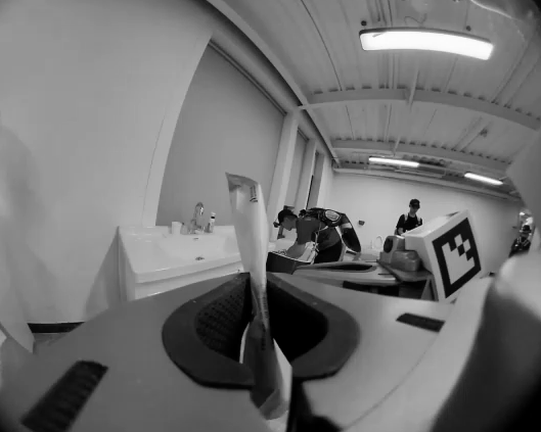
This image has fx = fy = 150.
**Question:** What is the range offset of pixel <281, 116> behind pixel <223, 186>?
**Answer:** 2.1 feet

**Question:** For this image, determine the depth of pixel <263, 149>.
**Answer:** 6.0 feet

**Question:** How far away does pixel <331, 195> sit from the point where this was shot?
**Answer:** 14.2 feet

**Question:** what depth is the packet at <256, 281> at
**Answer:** 0.3 feet

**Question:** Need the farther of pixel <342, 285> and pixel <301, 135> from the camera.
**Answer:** pixel <301, 135>

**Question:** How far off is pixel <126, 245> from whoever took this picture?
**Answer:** 1.9 feet

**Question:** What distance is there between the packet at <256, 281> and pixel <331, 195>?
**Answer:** 15.2 feet

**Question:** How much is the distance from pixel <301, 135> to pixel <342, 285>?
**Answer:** 9.9 feet

